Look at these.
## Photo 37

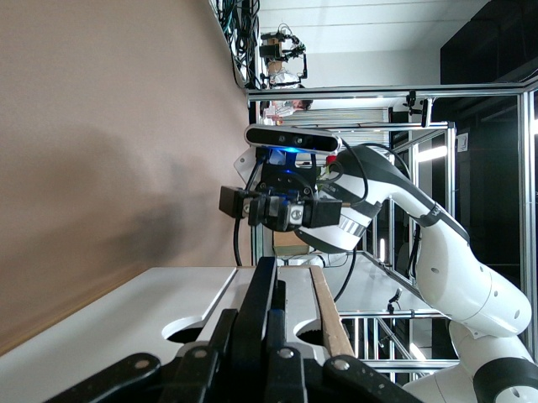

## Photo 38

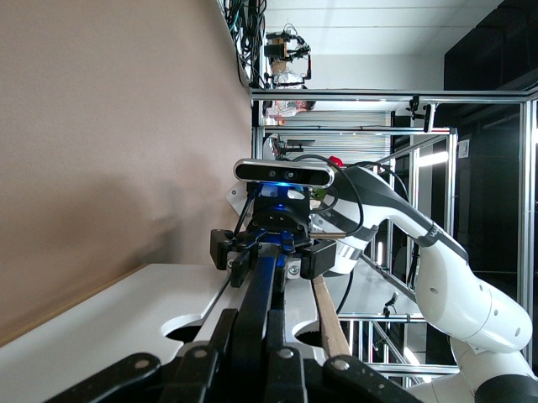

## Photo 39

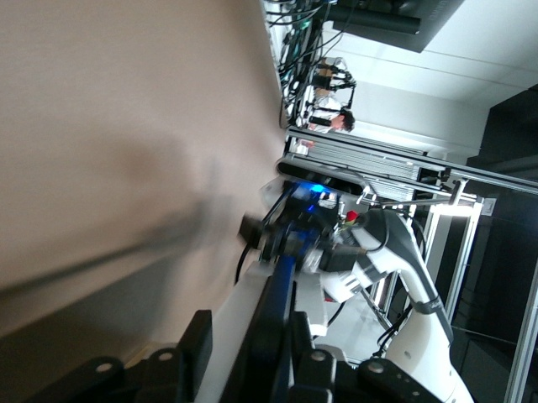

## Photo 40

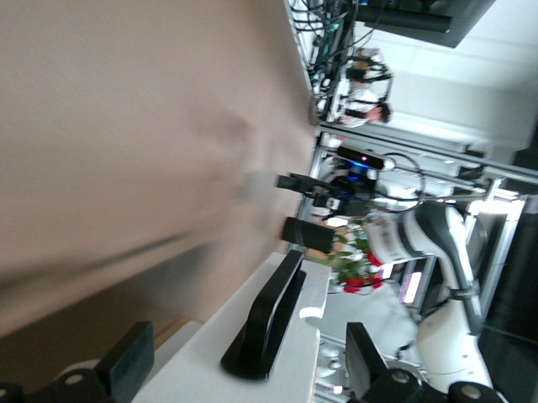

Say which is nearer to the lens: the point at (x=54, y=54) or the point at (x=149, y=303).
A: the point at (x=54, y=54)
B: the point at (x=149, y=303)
A: the point at (x=54, y=54)
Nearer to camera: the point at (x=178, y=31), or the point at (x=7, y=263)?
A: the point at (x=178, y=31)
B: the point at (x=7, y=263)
B: the point at (x=7, y=263)
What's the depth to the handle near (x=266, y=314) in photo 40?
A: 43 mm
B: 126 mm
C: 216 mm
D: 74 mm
C: 216 mm
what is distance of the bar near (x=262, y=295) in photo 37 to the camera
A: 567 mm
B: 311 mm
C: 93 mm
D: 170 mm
D: 170 mm
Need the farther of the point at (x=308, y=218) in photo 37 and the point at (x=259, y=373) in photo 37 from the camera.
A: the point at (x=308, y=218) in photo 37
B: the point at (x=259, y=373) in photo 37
A: the point at (x=308, y=218) in photo 37
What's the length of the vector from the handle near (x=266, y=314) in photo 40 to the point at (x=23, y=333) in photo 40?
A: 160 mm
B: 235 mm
A: 160 mm
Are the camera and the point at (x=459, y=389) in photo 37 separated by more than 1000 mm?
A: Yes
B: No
B: No
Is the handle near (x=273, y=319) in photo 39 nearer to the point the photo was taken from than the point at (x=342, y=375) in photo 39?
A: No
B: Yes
A: No
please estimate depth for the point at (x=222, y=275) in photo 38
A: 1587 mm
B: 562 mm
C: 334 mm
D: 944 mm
C: 334 mm
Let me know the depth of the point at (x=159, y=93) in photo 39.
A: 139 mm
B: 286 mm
B: 286 mm
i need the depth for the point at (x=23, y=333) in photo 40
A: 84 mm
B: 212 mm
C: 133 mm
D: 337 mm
B: 212 mm
